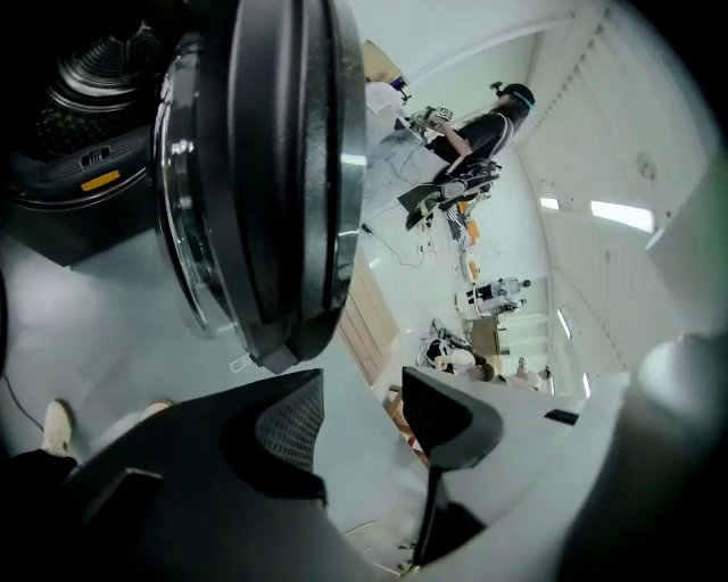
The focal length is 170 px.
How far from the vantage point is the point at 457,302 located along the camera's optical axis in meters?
3.234

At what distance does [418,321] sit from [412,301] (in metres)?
0.246

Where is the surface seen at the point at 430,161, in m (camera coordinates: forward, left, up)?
(0.964, -0.451, 0.869)

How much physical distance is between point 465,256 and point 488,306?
1.376 m

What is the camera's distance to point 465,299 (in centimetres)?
336.0

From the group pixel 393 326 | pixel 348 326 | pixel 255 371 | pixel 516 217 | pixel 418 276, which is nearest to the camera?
pixel 255 371

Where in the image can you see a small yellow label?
(99, 180)

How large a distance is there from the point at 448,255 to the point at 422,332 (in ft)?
7.418

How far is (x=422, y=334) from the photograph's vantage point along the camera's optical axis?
1984mm

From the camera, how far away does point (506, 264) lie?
3.740 metres

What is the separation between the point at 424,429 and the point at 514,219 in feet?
16.597

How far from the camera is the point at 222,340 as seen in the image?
1.529 feet

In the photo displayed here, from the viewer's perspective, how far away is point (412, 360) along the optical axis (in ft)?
5.617

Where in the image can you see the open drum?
[101, 63]

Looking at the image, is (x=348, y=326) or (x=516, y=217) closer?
(x=348, y=326)

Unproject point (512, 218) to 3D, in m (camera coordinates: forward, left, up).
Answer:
(3.196, -3.571, 1.711)

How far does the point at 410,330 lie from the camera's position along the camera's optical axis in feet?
5.873

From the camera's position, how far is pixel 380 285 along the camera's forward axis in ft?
5.093

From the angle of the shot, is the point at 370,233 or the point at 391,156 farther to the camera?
the point at 370,233
